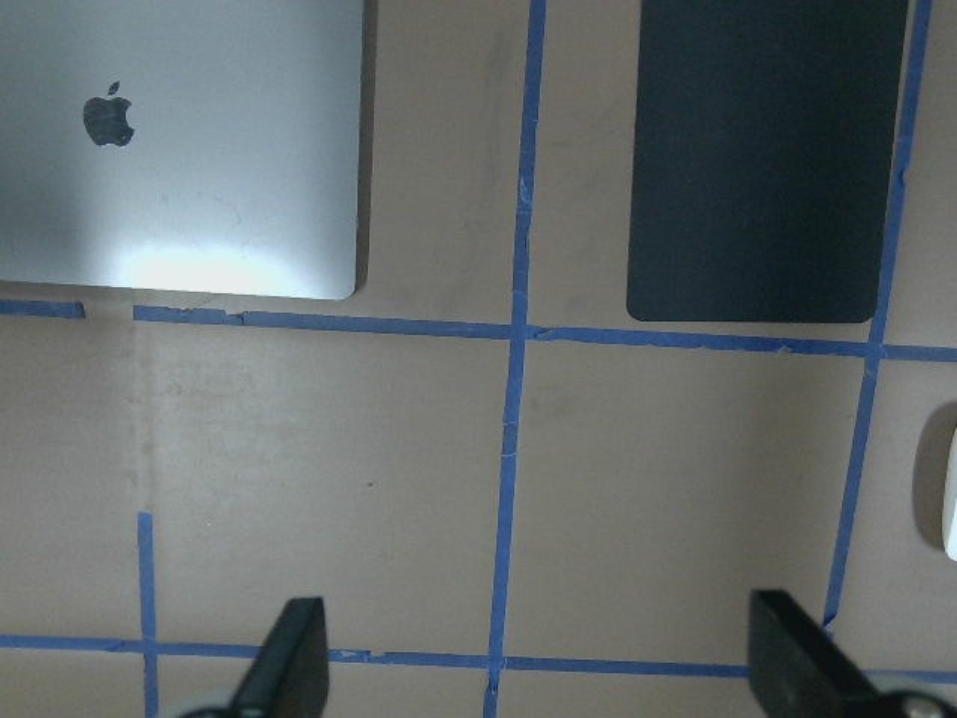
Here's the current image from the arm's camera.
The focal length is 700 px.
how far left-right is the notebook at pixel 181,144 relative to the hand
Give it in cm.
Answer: 19.8 left
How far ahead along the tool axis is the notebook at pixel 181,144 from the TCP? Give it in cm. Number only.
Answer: 28.7
